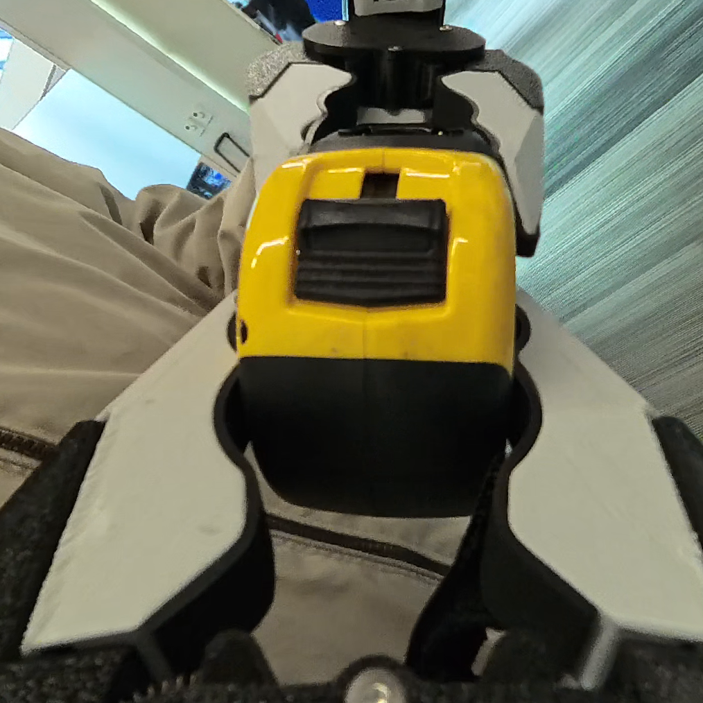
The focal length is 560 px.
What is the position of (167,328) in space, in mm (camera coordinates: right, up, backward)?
(-98, 13, -311)

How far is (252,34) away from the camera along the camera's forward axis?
359.7cm

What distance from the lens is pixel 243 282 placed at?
9.6 cm

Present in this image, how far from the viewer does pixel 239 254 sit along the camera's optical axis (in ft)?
1.212

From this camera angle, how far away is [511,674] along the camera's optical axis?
0.056 meters

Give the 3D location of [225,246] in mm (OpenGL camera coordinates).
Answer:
(-80, 70, -370)

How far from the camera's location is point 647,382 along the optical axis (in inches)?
54.83

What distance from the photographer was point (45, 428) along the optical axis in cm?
23.7

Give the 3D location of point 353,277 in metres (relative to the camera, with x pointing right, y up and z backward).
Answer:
(0.001, 0.012, -0.092)

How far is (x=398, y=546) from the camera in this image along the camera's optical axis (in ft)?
0.947

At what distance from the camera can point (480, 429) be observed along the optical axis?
0.092 meters

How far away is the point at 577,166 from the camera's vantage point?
201.8cm
